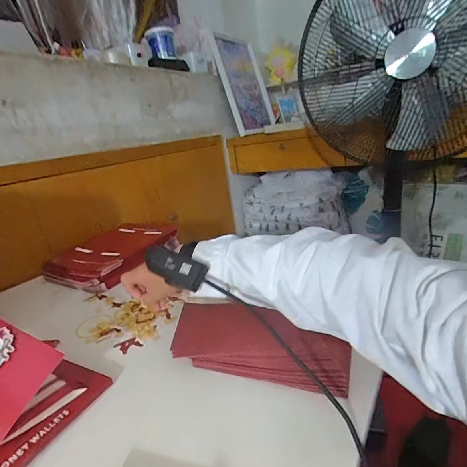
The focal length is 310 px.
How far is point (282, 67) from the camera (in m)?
1.518
